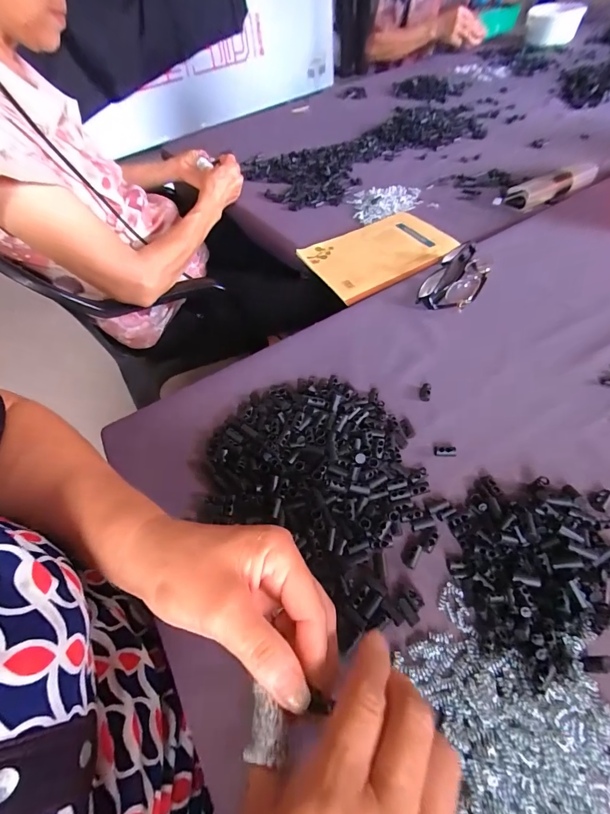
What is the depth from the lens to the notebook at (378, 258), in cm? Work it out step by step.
Opposite edges: (321, 280), (449, 235)
Real size parallel to the image plane: about 20.6 cm
Size in the image = sqrt((449 - 321)^2 + (280 - 235)^2) = 136 px
Focal length: about 360 px
Depth = focal length * real size / size in the image = 360 * 20.6 / 136 = 54.5 cm
